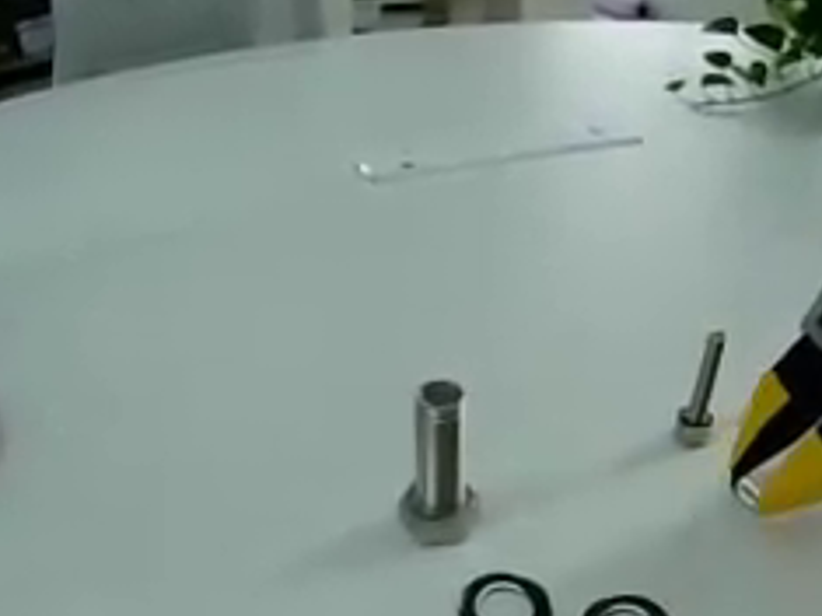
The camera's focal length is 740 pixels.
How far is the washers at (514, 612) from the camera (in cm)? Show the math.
Physical span ≈ 3.5 cm
Opposite edges: (459, 612), (550, 612)
Apparent span = 550 - 459 = 91 px
Distance = focal length × physical span / apparent span = 740 × 3.5 / 91 = 28.5 cm
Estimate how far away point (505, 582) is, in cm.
28.7
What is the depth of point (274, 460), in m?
0.333
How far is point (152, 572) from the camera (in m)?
0.275
